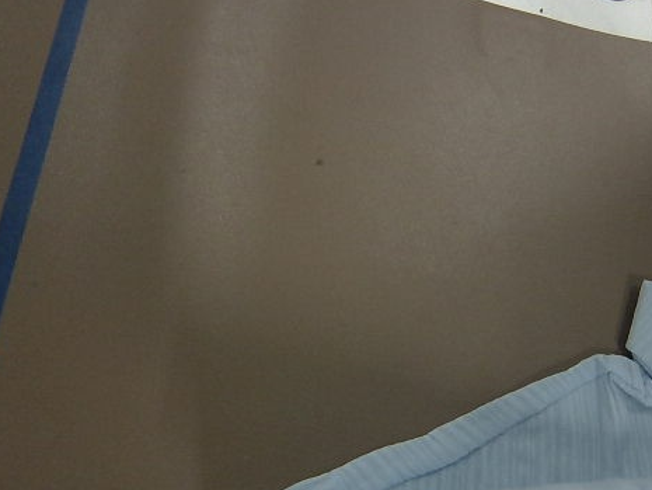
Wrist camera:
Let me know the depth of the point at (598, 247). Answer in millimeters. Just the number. 324
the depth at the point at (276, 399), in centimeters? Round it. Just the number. 27
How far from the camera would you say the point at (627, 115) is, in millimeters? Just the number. 354
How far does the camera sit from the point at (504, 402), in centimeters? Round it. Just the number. 29
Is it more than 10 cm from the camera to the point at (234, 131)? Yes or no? Yes.
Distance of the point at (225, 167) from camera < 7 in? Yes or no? No.
